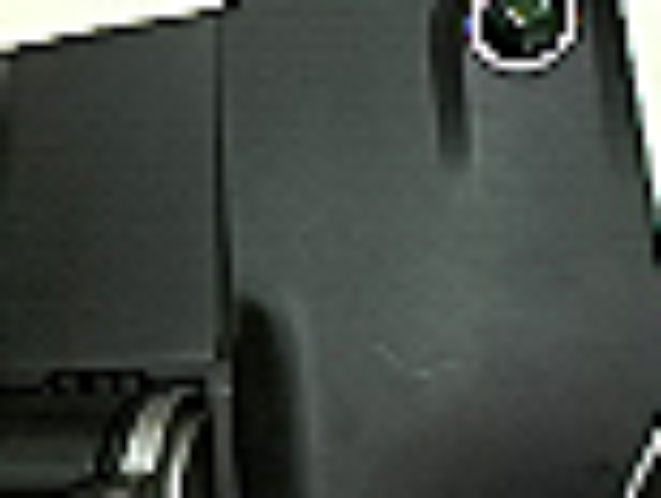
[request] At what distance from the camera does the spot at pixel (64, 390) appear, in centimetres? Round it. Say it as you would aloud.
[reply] forty-seven centimetres
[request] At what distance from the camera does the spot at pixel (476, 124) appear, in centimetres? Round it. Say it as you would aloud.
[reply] forty-two centimetres
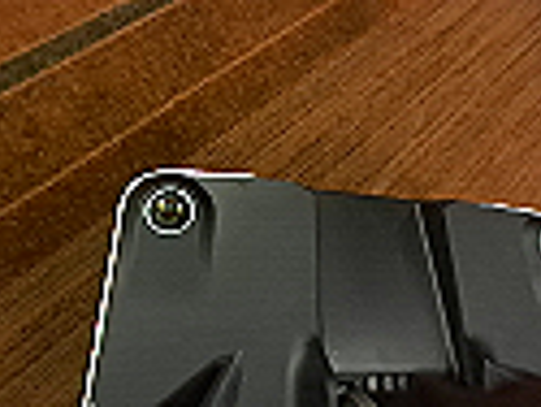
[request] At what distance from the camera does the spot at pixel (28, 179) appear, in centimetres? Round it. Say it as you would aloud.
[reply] sixty-eight centimetres
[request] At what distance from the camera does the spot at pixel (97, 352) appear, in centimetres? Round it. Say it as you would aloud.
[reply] thirty-seven centimetres
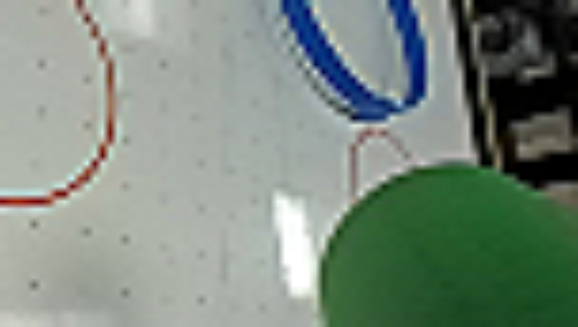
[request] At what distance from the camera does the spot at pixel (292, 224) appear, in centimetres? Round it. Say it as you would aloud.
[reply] forty-four centimetres
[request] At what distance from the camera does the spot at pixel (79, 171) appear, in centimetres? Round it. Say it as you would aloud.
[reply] thirty-two centimetres
